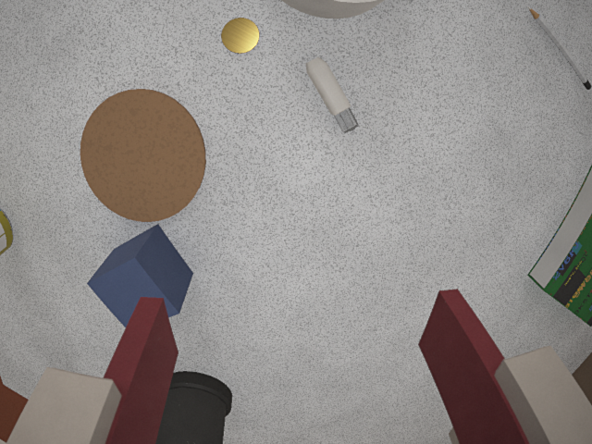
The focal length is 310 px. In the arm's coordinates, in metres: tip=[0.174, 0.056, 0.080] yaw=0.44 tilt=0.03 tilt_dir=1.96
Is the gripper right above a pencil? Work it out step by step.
Pencil: at (561, 47)
Where the gripper would land: (281, 173)
Offset right in the image ≈ 0.259 m
Offset up in the image ≈ 0.134 m
Image right, in the arm's axes = (cos(yaw), sin(yaw)) = (cos(0.44), sin(0.44)) = (0.905, 0.426)
Image up, in the arm's axes = (-sin(yaw), cos(yaw)) = (-0.426, 0.905)
Move = offset right · image right + offset up · image up = 0.259 · (0.905, 0.426) + 0.134 · (-0.426, 0.905) = (0.177, 0.232) m
Goal = tip + move = (0.174, 0.056) + (0.177, 0.232) = (0.351, 0.288) m
Length of the move = √(0.177² + 0.232²) = 0.292 m
Lined up (within 0.02 m)? 0.292 ≥ 0.02, so no
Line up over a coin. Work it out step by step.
Coin: at (240, 35)
Where the gripper would land: (281, 173)
Offset right in the image ≈ -0.027 m
Offset up in the image ≈ 0.099 m
Image right, in the arm's axes = (cos(yaw), sin(yaw)) = (cos(0.44), sin(0.44)) = (0.905, 0.426)
Image up, in the arm's axes = (-sin(yaw), cos(yaw)) = (-0.426, 0.905)
Move = offset right · image right + offset up · image up = -0.027 · (0.905, 0.426) + 0.099 · (-0.426, 0.905) = (-0.067, 0.078) m
Goal = tip + move = (0.174, 0.056) + (-0.067, 0.078) = (0.107, 0.134) m
Length of the move = √((-0.067)² + 0.078²) = 0.103 m
Already lined up (within 0.02 m)? 0.103 ≥ 0.02, so no
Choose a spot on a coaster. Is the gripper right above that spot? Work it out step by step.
Coaster: at (142, 154)
Where the gripper would land: (281, 173)
Offset right in the image ≈ -0.103 m
Offset up in the image ≈ 0.019 m
Image right, in the arm's axes = (cos(yaw), sin(yaw)) = (cos(0.44), sin(0.44)) = (0.905, 0.426)
Image up, in the arm's axes = (-sin(yaw), cos(yaw)) = (-0.426, 0.905)
Move = offset right · image right + offset up · image up = -0.103 · (0.905, 0.426) + 0.019 · (-0.426, 0.905) = (-0.101, -0.027) m
Goal = tip + move = (0.174, 0.056) + (-0.101, -0.027) = (0.073, 0.029) m
Length of the move = √((-0.101)² + (-0.027)²) = 0.105 m
Lined up (within 0.02 m)? 0.105 ≥ 0.02, so no
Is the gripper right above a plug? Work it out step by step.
Plug: at (331, 93)
Where the gripper would land: (281, 173)
Offset right in the image ≈ 0.032 m
Offset up in the image ≈ 0.058 m
Image right, in the arm's axes = (cos(yaw), sin(yaw)) = (cos(0.44), sin(0.44)) = (0.905, 0.426)
Image up, in the arm's axes = (-sin(yaw), cos(yaw)) = (-0.426, 0.905)
Move = offset right · image right + offset up · image up = 0.032 · (0.905, 0.426) + 0.058 · (-0.426, 0.905) = (0.004, 0.066) m
Goal = tip + move = (0.174, 0.056) + (0.004, 0.066) = (0.178, 0.122) m
Length of the move = √(0.004² + 0.066²) = 0.066 m
Lined up (within 0.02 m)? 0.066 ≥ 0.02, so no
